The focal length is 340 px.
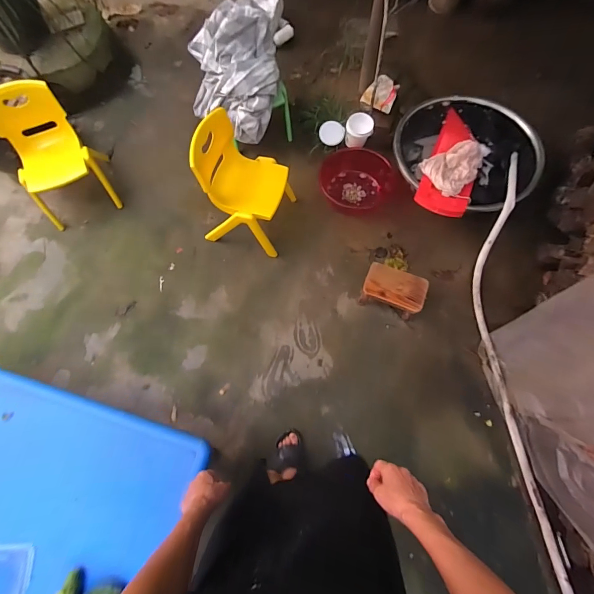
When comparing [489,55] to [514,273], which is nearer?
[514,273]

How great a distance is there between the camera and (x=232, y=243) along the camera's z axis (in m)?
1.550

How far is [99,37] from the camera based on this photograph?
1.665m

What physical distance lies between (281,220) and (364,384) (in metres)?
0.800

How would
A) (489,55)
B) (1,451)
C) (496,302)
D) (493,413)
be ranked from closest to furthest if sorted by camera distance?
(1,451), (493,413), (496,302), (489,55)

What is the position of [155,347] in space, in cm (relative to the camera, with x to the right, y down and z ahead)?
(-59.5, 20.7, 138.5)

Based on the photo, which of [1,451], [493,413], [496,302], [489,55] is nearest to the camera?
[1,451]

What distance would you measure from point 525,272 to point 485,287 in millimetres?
152

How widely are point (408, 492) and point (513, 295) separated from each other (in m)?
1.172

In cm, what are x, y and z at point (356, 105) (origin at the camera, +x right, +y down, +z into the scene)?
(28.9, -96.5, 168.3)

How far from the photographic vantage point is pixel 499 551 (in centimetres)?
115.3

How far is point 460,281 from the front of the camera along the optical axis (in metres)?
1.425

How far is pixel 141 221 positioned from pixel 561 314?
1702 millimetres

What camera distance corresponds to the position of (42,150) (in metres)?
1.363

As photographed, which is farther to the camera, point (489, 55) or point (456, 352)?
point (489, 55)

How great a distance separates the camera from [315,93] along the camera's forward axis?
6.149 feet

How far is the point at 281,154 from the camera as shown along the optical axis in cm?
174.4

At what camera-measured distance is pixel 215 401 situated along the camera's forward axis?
4.353 feet

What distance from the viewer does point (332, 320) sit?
143.4cm

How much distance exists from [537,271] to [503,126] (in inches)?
26.68

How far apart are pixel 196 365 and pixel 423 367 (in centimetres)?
89.7

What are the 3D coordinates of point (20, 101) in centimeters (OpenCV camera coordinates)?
(-116.1, -82.2, 130.7)
